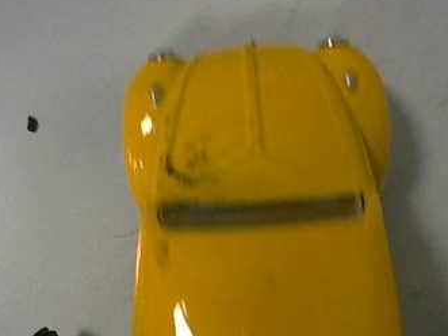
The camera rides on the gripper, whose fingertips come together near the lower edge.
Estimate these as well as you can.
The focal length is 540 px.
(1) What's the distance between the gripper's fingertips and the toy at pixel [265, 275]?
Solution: 0.022 m.
